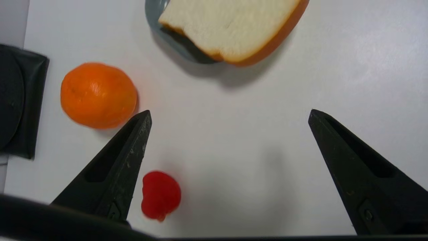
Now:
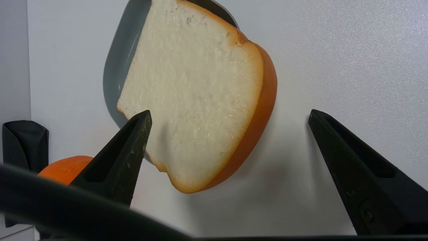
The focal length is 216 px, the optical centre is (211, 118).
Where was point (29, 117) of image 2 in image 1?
[22, 45]
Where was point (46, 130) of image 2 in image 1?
[47, 58]
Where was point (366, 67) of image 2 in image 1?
out of view
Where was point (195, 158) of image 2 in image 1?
[250, 35]
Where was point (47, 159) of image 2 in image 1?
[43, 87]
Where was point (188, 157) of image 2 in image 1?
[243, 36]
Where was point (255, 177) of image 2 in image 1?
[274, 76]
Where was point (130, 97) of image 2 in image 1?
[177, 9]
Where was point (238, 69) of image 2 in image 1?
out of view
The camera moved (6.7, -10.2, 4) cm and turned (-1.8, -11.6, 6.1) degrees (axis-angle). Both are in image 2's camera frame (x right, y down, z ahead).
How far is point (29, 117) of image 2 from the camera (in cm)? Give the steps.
Same point in image 1: (22, 45)
Lens distortion: small
With the camera's turn undone = (22, 45) rotated by (1.8, 11.6, -6.1) degrees = (81, 64)
Disparity in y = 64 - 117 = -53 px
Pixels from centre = 64 - 118 = -54 px
Depth = (focal length * move down - pixels from centre * move ahead) / disparity = (216 * (-10.2) - (-54) * 4) / (-53) = (-2203.2 - (-216)) / (-53) = -1987.2 / (-53) = 37.5 cm
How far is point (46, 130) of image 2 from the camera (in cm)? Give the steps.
Same point in image 1: (47, 58)
Lens distortion: small
With the camera's turn undone = (47, 58) rotated by (1.8, 11.6, -6.1) degrees = (102, 72)
Disparity in y = 72 - 130 = -58 px
Pixels from centre = 72 - 118 = -46 px
Depth = (focal length * move down - pixels from centre * move ahead) / disparity = (216 * (-10.2) - (-46) * 4) / (-58) = (-2203.2 - (-184)) / (-58) = -2019.2 / (-58) = 34.8 cm
